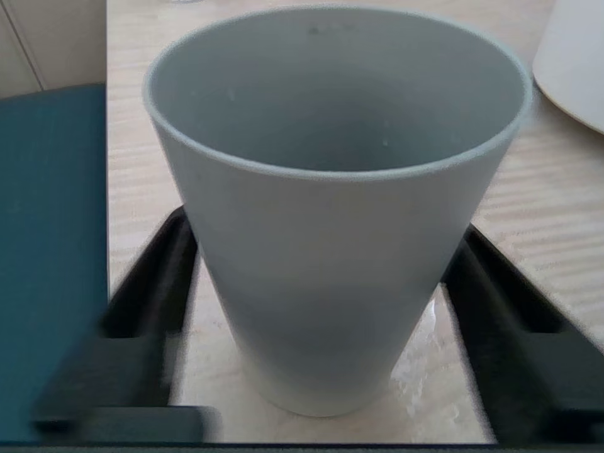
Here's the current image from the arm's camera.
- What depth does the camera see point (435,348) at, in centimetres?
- 17.0cm
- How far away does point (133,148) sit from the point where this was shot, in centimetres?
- 28.0cm
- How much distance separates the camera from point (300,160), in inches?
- 5.5in
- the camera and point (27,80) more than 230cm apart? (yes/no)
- no
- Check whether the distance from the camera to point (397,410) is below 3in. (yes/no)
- no
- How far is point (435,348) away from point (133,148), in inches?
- 9.0in
